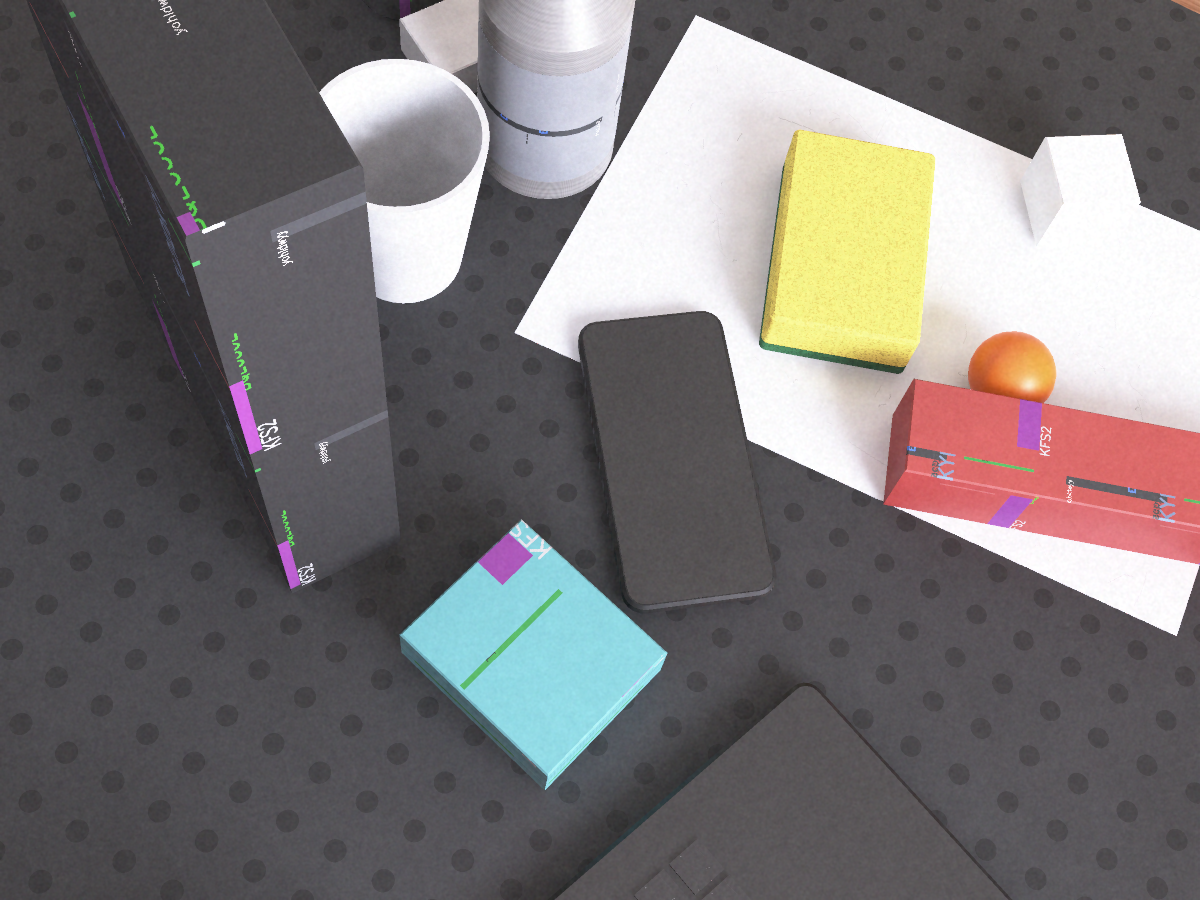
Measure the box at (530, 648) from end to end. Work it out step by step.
Real span ≈ 8.7 cm
Edges: (458, 579), (607, 723)
Span in pixels = √((607 - 458)² + (723 - 579)²) = 207 px
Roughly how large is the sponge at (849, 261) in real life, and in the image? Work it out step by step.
Real span ≈ 11.2 cm
Edges: (836, 362), (866, 142)
Span in pixels = √((866 - 836)² + (362 - 142)²) = 222 px
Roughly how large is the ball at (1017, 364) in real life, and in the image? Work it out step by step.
Real span ≈ 3.8 cm
Edges: (972, 356), (1055, 372)
Span in pixels = √((1055 - 972)² + (372 - 356)²) = 85 px
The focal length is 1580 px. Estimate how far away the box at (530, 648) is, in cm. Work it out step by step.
Distance = focal length · real span / span in pixels = 1580 · 8.7 / 207 = 66.4 cm
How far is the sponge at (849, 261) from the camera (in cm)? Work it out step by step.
Distance = focal length · real span / span in pixels = 1580 · 11.2 / 222 = 79.7 cm
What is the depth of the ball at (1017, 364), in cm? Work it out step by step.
Distance = focal length · real span / span in pixels = 1580 · 3.8 / 85 = 70.6 cm
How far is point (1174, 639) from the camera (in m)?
0.709
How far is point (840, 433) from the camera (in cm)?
73.7
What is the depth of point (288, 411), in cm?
53.6
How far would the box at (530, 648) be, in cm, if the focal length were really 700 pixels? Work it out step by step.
Distance = focal length · real span / span in pixels = 700 · 8.7 / 207 = 29.4 cm
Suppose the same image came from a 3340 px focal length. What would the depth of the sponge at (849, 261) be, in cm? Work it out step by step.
Distance = focal length · real span / span in pixels = 3340 · 11.2 / 222 = 168.5 cm
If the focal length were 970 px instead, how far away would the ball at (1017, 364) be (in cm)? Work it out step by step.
Distance = focal length · real span / span in pixels = 970 · 3.8 / 85 = 43.4 cm
